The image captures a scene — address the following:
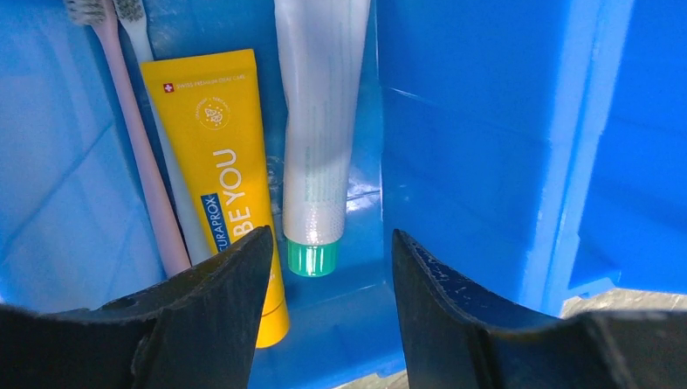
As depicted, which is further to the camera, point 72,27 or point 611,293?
point 611,293

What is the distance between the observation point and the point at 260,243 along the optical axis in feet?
0.420

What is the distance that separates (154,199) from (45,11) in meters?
0.082

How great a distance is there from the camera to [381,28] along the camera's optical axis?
182 mm

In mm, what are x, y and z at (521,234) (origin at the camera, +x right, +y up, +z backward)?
(59, -13, -123)

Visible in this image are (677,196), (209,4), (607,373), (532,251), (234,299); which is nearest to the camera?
(607,373)

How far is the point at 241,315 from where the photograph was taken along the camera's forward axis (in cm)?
10.7

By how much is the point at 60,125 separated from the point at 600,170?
296 millimetres

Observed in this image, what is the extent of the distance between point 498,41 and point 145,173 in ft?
0.490

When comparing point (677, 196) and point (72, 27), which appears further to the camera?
point (677, 196)

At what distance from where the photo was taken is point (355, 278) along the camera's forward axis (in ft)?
0.795

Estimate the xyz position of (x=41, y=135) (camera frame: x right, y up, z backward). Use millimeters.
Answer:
(-78, 15, -97)

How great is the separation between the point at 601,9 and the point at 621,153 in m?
0.187

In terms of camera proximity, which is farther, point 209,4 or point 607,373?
point 209,4

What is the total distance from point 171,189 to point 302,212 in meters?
0.062

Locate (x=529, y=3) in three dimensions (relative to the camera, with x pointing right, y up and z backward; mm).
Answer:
(51, 52, -102)

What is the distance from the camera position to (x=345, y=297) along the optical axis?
0.794ft

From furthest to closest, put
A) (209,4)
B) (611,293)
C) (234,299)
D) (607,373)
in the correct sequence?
(611,293)
(209,4)
(234,299)
(607,373)

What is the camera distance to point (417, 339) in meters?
0.094

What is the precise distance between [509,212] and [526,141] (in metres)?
0.026

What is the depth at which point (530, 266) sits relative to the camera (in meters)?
0.125

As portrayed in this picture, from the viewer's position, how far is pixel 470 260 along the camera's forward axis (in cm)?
15.6

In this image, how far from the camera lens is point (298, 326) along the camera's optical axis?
0.734 ft
